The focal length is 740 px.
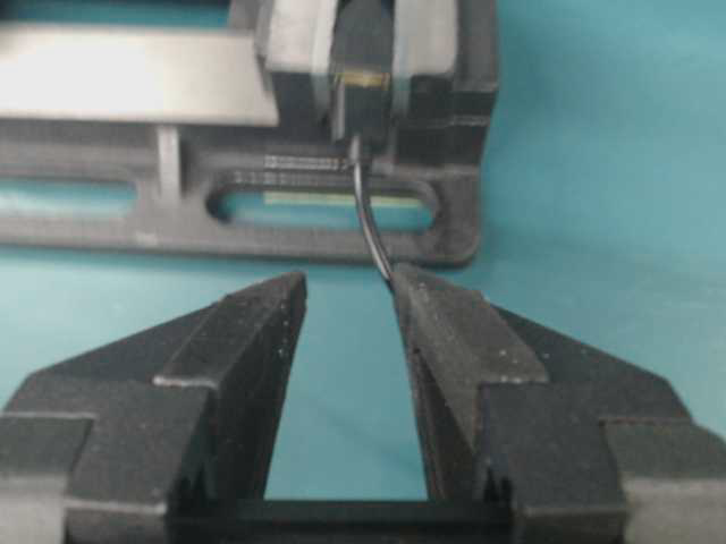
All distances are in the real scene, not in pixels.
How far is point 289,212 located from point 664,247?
0.123m

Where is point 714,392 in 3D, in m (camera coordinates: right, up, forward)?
(0.104, -0.033, 0.215)

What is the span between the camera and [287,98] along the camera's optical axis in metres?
0.214

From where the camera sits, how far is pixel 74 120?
0.765 feet

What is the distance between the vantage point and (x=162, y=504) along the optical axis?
0.226 feet

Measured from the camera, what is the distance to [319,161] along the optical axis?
0.240 metres

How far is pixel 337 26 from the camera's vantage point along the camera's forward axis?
211 millimetres

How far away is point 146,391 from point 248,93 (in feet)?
0.538

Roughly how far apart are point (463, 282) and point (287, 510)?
0.532ft

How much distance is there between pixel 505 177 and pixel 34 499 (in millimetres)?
209

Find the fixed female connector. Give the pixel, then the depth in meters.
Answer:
(363, 39), 0.208 meters

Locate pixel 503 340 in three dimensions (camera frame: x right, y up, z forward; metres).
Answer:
(0.020, -0.008, 0.103)

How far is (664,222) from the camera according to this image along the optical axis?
0.243 m

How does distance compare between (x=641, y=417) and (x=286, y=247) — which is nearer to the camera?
(x=641, y=417)

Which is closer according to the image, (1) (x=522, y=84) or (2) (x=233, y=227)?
(2) (x=233, y=227)

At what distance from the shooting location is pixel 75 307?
0.229 metres

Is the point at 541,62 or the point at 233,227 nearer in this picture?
the point at 233,227

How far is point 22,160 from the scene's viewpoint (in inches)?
9.57
